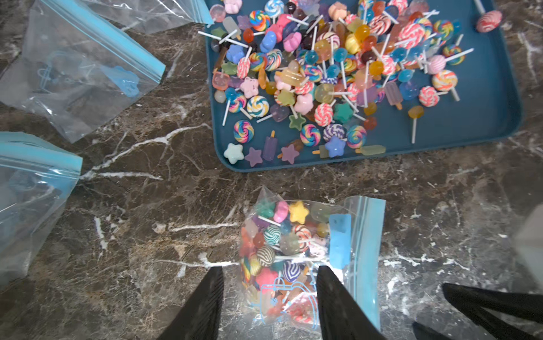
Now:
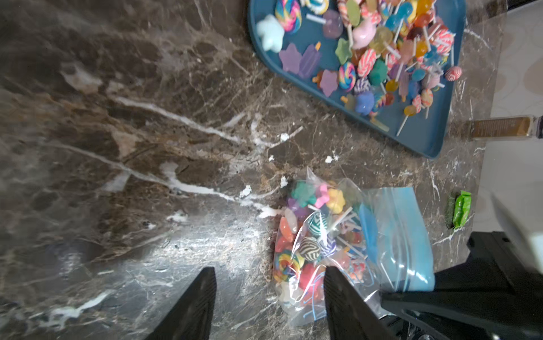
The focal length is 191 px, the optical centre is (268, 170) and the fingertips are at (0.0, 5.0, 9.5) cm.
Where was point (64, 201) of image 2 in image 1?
[164, 286]
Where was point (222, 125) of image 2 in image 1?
[225, 219]
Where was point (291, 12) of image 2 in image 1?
[243, 130]
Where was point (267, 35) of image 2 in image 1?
[230, 156]
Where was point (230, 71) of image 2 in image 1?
[220, 185]
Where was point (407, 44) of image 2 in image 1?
[363, 71]
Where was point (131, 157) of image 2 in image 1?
[184, 256]
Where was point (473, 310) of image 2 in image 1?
out of view
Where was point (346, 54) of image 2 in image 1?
[300, 122]
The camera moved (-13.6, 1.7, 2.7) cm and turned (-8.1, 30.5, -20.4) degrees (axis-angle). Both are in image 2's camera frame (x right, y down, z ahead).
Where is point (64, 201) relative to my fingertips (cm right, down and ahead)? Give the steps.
Same point in image 1: (164, 286)
Lens distortion: small
Without the rotation = (164, 286) rotated by (8.1, -30.5, 20.4) degrees = (-95, 228)
Disparity in x = -95 - 64 = -159 px
Pixels from centre = -95 - 268 = -363 px
Depth = (focal length * move right - pixels from centre * move ahead) / disparity = (191 * (-13.6) - (-363) * 2.7) / (-159) = (-2597.6 - (-980.1)) / (-159) = -1617.5 / (-159) = 10.2 cm
Right of the camera = (x - centre x) * depth / focal length = (64 - 268) * 10.2 / 191 = -10.9 cm
Down from the camera = (y - centre y) * depth / focal length = (201 - 170) * 10.2 / 191 = 1.7 cm
From the fingertips = (right, down, depth) - fingertips = (-10.9, 1.7, 10.2) - (0.0, 5.0, 9.5) = (-10.9, -3.3, 0.7) cm
Would closing now pinch that exact spot? no
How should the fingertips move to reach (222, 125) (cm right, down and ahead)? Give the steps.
Same point in image 1: (225, 219)
Lens distortion: small
Without the rotation = (225, 219) rotated by (8.1, -30.5, 20.4) degrees = (77, 157)
Disparity in x = 77 - 222 = -145 px
Pixels from centre = 77 - 268 = -191 px
Depth = (focal length * move right - pixels from centre * move ahead) / disparity = (191 * (-13.6) - (-191) * 2.7) / (-145) = (-2597.6 - (-515.7)) / (-145) = -2081.9 / (-145) = 14.4 cm
Right of the camera ~ -3.4 cm
Down from the camera ~ -3.1 cm
From the fingertips = (right, down, depth) - fingertips = (-3.4, -3.1, 14.4) - (0.0, 5.0, 9.5) = (-3.4, -8.1, 4.9) cm
Would closing now pinch that exact spot? no
